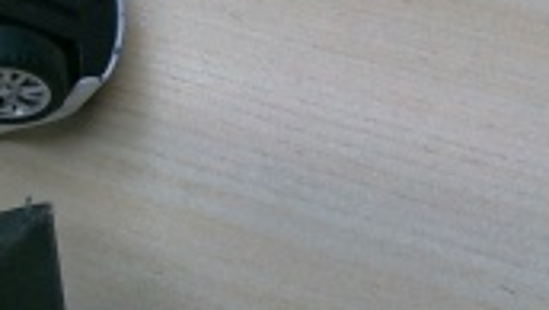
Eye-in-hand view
- Depth reading at the spot at pixel [103, 52]? Roughly is fine.
- Roughly 4 inches.
- Depth reading at the spot at pixel [391, 113]? Roughly is fine.
- Roughly 4 inches.
- Depth reading at the spot at pixel [288, 113]? Roughly is fine.
- Roughly 5 inches.
- Depth reading at the spot at pixel [62, 39]? Roughly is fine.
- Roughly 4 inches.
- Depth reading at the spot at pixel [119, 196]? Roughly is fine.
- Roughly 4 inches.
